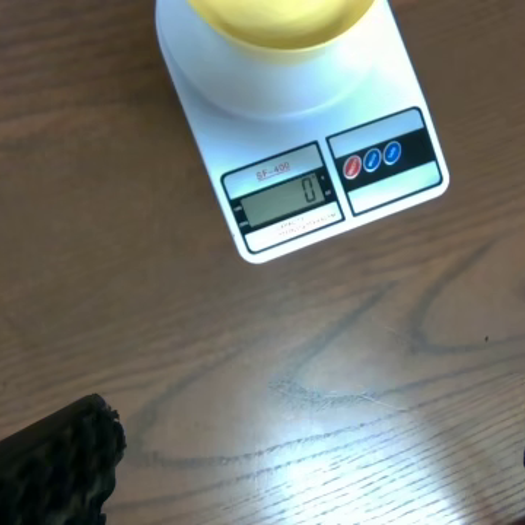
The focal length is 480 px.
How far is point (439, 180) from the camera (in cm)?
32.3
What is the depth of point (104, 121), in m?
0.317
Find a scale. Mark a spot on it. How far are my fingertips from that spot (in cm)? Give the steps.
Where the fingertips would meet: at (323, 430), depth ≈ 9.5 cm
Scale: at (312, 139), depth ≈ 30.9 cm
Ahead = object depth - fingertip depth = 30.9 - 9.5 = 21.4 cm
Right of the fingertips ≈ -0.9 cm
Down from the fingertips ≈ -11.4 cm
Straight-line distance = √(ahead² + right² + down²) = √(21.4² + (-0.9)² + (-11.4)²) = 24.3 cm
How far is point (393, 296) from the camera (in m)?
0.334
